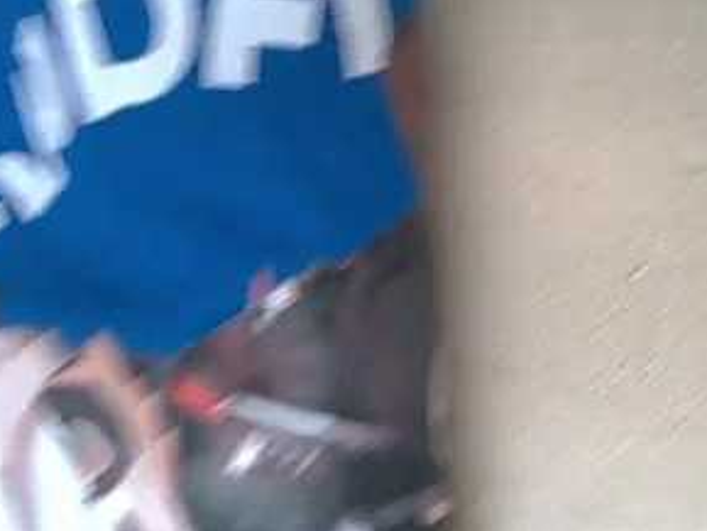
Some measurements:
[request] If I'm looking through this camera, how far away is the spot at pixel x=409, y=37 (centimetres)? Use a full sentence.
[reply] The distance from the camera to the spot at pixel x=409, y=37 is 15.9cm.
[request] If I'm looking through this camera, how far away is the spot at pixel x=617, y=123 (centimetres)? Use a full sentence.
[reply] The distance from the camera to the spot at pixel x=617, y=123 is 16.0cm.
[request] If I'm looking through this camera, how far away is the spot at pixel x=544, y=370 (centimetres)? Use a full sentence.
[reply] The distance from the camera to the spot at pixel x=544, y=370 is 17.1cm.
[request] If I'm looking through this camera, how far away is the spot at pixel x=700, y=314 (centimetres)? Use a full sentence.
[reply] The distance from the camera to the spot at pixel x=700, y=314 is 16.0cm.
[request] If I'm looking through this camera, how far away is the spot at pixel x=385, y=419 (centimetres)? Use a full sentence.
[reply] The distance from the camera to the spot at pixel x=385, y=419 is 15.5cm.
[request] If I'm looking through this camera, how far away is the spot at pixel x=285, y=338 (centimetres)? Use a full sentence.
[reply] The distance from the camera to the spot at pixel x=285, y=338 is 15.1cm.
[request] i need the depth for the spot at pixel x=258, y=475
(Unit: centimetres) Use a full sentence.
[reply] From the lens, the spot at pixel x=258, y=475 is about 15.4cm away.
